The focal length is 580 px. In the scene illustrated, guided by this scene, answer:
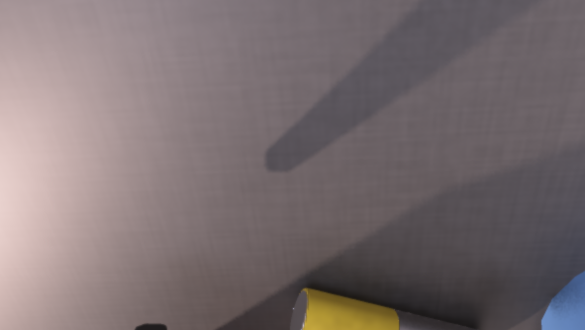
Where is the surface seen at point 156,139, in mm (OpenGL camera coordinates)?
(-27, 5, -116)

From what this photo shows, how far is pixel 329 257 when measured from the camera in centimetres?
13.6

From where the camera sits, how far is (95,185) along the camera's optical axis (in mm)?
125

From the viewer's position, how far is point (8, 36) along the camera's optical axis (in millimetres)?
103

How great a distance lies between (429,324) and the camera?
0.465 feet

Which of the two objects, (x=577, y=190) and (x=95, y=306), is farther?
(x=95, y=306)

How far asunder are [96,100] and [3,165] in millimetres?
29

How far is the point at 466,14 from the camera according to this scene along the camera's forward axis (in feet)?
0.32

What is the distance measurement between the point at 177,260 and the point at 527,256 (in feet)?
0.27

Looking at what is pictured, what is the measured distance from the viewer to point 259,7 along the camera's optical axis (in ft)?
0.32

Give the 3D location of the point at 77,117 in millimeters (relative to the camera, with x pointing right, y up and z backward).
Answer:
(-42, 9, -114)

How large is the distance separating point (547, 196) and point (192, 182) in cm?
7.6

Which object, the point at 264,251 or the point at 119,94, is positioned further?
the point at 264,251

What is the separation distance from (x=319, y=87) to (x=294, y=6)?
0.02 metres

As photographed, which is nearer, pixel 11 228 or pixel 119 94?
pixel 119 94

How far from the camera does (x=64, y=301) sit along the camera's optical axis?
15.1cm

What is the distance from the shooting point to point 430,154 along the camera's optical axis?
11.6 centimetres
